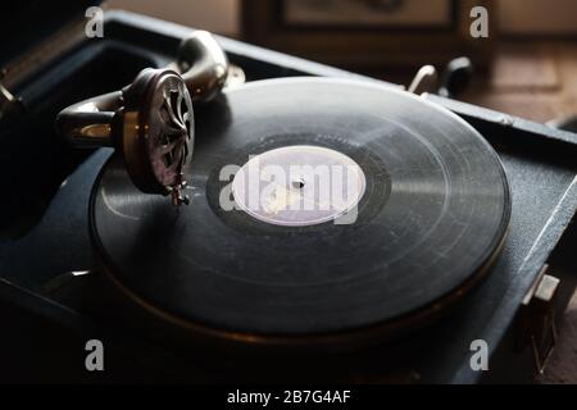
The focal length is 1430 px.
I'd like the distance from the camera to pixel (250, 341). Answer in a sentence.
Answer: Pixel (250, 341) sits about 781 millimeters away.
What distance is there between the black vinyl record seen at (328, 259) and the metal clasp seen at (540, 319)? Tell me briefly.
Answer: About 130 millimeters.
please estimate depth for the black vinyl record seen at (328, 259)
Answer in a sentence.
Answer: I'd estimate 828 millimeters.
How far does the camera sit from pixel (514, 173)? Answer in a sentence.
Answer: Pixel (514, 173) sits about 943 millimeters away.
